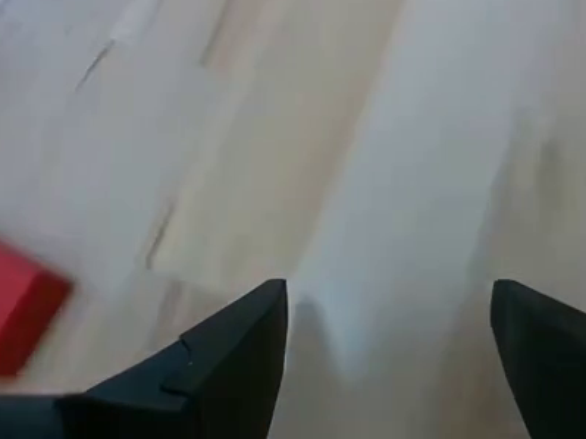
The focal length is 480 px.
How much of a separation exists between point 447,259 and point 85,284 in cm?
9.9

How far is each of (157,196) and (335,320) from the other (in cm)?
6.2

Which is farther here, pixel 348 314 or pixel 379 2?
pixel 379 2

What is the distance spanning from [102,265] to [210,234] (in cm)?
3.1

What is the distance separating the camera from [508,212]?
121mm

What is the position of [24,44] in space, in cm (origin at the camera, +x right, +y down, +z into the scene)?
(-8.8, -5.8, 16.7)

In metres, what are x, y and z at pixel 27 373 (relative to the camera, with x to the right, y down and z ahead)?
(-0.069, 0.041, 0.133)

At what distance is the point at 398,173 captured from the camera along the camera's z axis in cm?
13.0

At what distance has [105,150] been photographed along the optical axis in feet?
0.490

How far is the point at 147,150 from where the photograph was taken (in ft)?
0.481

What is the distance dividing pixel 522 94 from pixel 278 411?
0.358 feet

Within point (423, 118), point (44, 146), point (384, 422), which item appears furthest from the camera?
point (44, 146)

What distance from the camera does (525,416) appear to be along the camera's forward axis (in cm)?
8.7

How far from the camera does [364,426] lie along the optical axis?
11.3cm

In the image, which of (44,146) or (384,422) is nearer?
(384,422)

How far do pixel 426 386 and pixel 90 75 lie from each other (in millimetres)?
137

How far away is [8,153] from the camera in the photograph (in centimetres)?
15.5

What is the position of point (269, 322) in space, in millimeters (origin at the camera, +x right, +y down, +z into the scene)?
(-4, 19, 89)

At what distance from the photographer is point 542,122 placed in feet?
0.415

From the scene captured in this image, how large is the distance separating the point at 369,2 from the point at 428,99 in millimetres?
39

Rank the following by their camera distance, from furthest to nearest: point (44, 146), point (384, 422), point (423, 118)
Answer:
point (44, 146), point (423, 118), point (384, 422)

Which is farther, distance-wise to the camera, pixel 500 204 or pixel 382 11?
pixel 382 11

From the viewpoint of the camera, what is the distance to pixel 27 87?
162 millimetres
